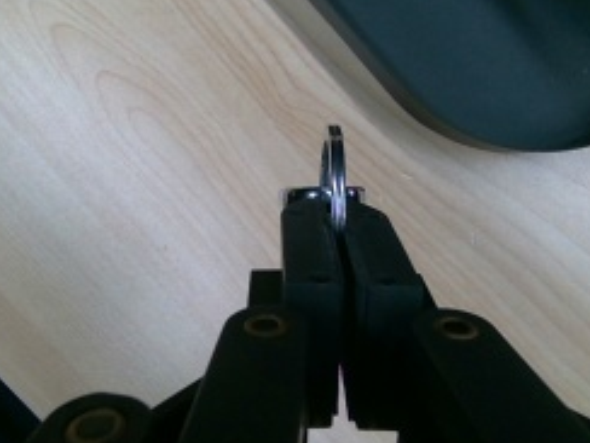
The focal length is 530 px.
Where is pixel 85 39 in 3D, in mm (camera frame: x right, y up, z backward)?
(-95, 82, -237)

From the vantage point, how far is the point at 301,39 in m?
0.236

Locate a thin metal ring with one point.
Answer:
(332, 165)

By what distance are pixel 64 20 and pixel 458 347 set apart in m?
0.235

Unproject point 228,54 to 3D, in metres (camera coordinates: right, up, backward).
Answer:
(-0.030, 0.075, -0.237)

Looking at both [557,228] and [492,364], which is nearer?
[492,364]

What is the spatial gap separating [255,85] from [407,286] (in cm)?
17.8

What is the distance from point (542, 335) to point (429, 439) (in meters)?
0.208

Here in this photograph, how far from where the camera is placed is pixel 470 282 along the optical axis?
246 millimetres

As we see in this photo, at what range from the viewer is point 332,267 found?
8.4 cm

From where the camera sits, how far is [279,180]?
243 mm

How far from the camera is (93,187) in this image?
0.244 meters

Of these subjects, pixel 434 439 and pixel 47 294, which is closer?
pixel 434 439

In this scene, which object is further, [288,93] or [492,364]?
[288,93]

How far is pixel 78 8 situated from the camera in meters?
0.236

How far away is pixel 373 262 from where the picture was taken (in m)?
0.086

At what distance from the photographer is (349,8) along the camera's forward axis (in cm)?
23.3

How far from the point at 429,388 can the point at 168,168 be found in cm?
19.6
